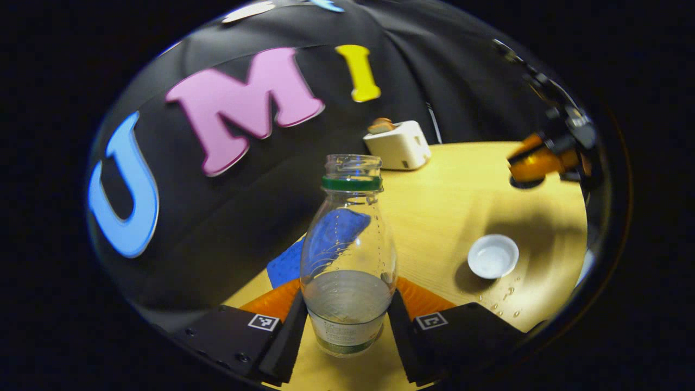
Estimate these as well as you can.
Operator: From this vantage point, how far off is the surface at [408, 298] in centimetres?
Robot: 8.5 centimetres
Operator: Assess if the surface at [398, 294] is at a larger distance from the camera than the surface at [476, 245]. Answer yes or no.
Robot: no
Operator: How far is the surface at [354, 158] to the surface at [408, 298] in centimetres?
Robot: 9.8 centimetres
